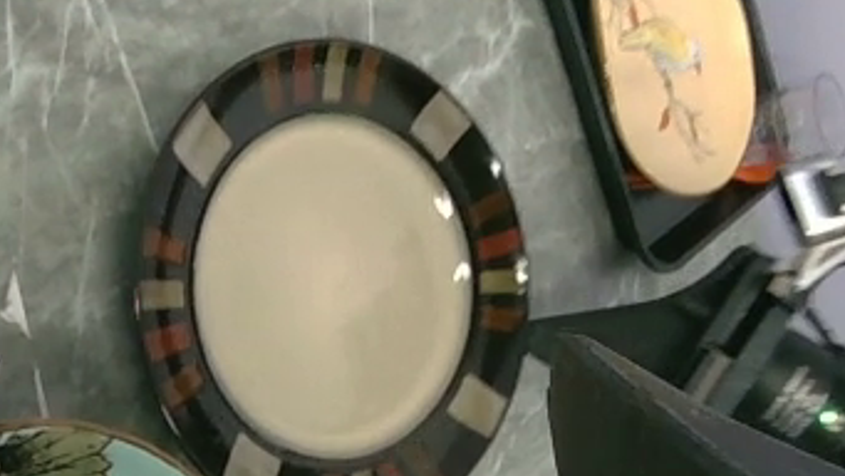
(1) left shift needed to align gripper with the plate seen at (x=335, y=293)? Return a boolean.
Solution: false
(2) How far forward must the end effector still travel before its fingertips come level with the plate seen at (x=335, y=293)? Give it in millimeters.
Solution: approx. 195mm
